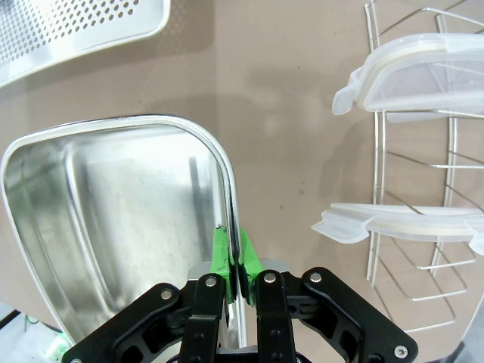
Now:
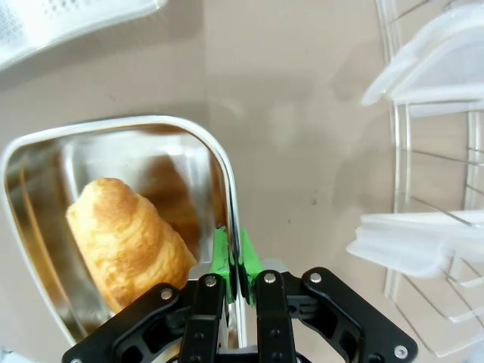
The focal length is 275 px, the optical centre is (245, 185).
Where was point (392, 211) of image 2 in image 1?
[371, 203]
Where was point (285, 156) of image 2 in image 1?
[278, 153]
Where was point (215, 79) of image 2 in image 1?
[223, 88]
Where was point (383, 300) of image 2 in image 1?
[366, 283]
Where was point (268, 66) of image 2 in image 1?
[267, 77]
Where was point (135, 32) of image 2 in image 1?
[156, 45]
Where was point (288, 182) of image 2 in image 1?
[280, 175]
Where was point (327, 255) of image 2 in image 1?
[313, 238]
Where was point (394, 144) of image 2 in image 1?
[374, 146]
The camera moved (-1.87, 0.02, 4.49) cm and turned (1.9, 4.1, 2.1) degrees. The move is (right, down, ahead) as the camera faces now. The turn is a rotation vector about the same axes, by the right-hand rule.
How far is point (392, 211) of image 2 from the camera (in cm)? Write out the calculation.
Same point in image 1: (371, 203)
Lens distortion: too large to triangulate
Depth by eye ≈ 20.7 cm
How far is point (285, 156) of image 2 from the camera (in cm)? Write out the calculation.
Same point in image 1: (278, 153)
Lens distortion: small
Without the rotation = (278, 153) rotated by (-1.9, -4.1, -2.1) degrees = (257, 162)
Shift in x = 257 - 285 = -28 px
Pixels from centre = 257 - 245 = 12 px
Depth = (focal length · move right - pixels from centre · move ahead) / shift = (275 · (-1.87) - 12 · 4.49) / (-28) = (-514.25 - 53.88) / (-28) = -568.13 / (-28) = 20.3 cm
